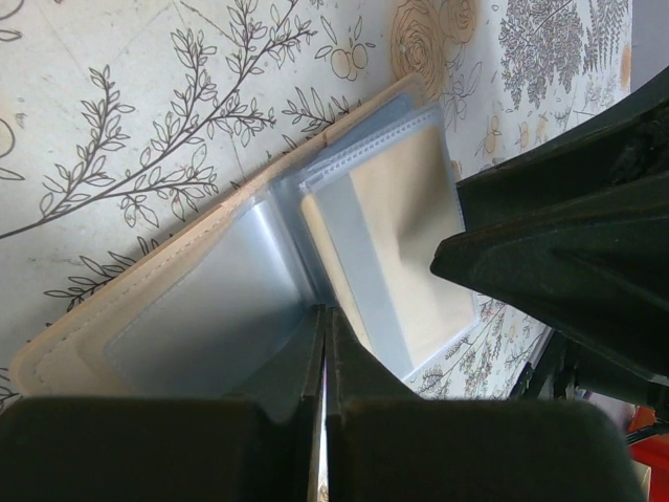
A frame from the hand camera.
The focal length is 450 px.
Q1. Find the distance between pixel 135,376 and the camera. Answer in centimetres. Tell me briefly.
A1. About 10.4 cm from the camera.

Q2. Find the depth of pixel 351,269. Answer in centimetres. Tell me briefly.
A2. Depth: 14.2 cm.

Q3. Which is the far one, pixel 140,409 or pixel 620,346? Answer in a sentence.
A3. The more distant is pixel 620,346.

Q4. the depth at pixel 641,253 in centimetres? Tell me briefly.
A4. 12.7 cm from the camera.

Q5. Compute the depth of pixel 465,265 in camera coordinates. Answer in centimetres. Tell me briefly.
A5. Looks like 14.1 cm.

Q6. Is pixel 49,189 nearer than 20 cm to the camera or not? True or false?
A6. True.

